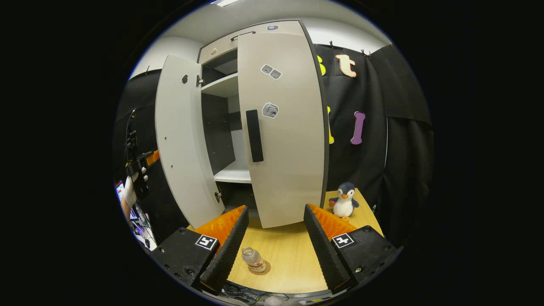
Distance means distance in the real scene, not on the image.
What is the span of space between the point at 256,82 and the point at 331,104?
0.670 meters

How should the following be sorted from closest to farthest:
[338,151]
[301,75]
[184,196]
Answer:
[301,75]
[184,196]
[338,151]

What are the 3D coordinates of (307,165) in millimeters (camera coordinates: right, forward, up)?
(106, 387, -7)

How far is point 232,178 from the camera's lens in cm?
47.6

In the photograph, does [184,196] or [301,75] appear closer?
[301,75]

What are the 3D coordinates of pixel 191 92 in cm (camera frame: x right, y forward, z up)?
(-32.0, 34.4, 32.1)

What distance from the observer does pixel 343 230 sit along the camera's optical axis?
81mm

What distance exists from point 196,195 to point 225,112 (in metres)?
0.471

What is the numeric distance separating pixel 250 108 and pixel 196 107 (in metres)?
0.273

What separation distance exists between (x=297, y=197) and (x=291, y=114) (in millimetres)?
308

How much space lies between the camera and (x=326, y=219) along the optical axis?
0.347 ft

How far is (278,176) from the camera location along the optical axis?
1.299 ft

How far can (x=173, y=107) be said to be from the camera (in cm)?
29.0

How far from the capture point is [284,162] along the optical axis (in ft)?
1.250

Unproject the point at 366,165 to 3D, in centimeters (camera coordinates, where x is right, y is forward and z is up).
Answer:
(76.0, 82.6, -2.1)

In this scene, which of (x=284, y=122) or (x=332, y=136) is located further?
(x=332, y=136)

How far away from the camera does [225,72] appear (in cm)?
49.2

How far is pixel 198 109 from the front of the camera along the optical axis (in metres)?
0.410

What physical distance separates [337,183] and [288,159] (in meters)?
0.757

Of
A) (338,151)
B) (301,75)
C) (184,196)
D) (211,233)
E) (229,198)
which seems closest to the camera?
(211,233)

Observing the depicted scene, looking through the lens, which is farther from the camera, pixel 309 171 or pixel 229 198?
pixel 229 198

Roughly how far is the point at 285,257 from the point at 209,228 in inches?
18.68

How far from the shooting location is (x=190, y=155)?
16.02 inches
